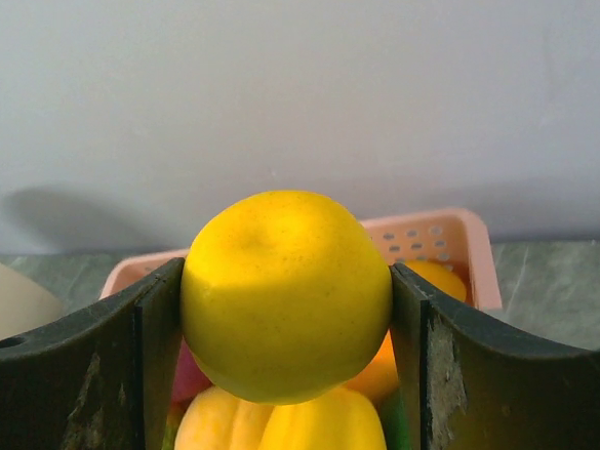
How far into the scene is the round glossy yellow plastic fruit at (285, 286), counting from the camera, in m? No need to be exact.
About 0.11 m
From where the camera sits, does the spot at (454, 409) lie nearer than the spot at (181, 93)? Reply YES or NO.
YES
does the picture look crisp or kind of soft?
kind of soft and grainy
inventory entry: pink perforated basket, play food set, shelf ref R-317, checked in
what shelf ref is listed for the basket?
the shelf ref listed is R-317.
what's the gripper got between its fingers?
a round yellow fruit, probably a toy
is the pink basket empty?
no, it has stuff in it
